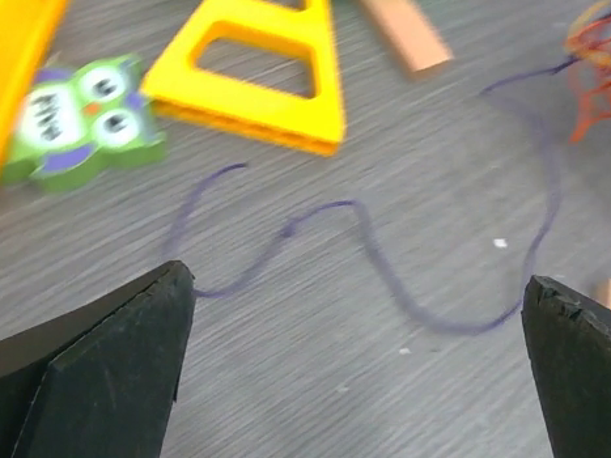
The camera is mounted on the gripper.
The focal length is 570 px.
If a scanner bar swept this photo starting at its right side, which would it pass over later, the small tan wooden block @ (404, 28) or the green owl block @ (85, 128)?
[a] the small tan wooden block [b] the green owl block
[b] the green owl block
In image coordinates where x increases rightward, what sign, positive or negative, does the horizontal displacement from the small tan wooden block @ (404, 28) to the green owl block @ (85, 128) have?
[a] negative [b] positive
[a] negative
